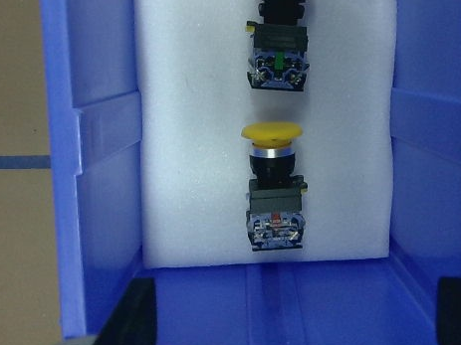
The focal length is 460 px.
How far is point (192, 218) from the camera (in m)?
0.314
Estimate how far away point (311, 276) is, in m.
0.306
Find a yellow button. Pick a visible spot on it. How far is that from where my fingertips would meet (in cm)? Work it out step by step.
Where the fingertips would meet: pixel (300, 286), depth: about 16.0 cm
Yellow button: pixel (276, 134), depth: about 28.2 cm
Forward = object depth - fingertip depth = 28.2 - 16.0 = 12.2 cm
Right of the fingertips: about -0.5 cm
Down from the fingertips: about -4.9 cm
Total distance = sqrt(forward^2 + right^2 + down^2) = sqrt(12.2^2 + (-0.5)^2 + (-4.9)^2) = 13.2 cm
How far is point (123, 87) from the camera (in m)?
0.274
